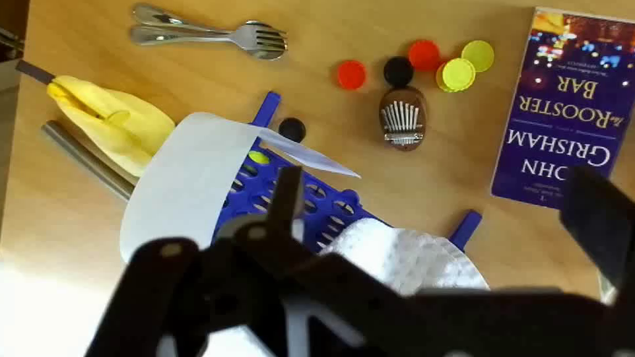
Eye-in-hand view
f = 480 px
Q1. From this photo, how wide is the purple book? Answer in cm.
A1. From the image, the width of the purple book is estimated at 10.5 centimetres.

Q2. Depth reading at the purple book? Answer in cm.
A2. The depth of the purple book is 45.2 centimetres.

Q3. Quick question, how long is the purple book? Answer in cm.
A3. The overall length of the purple book works out to 18.9 centimetres.

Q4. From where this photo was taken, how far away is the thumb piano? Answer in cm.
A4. The depth at the thumb piano is 49.7 centimetres.

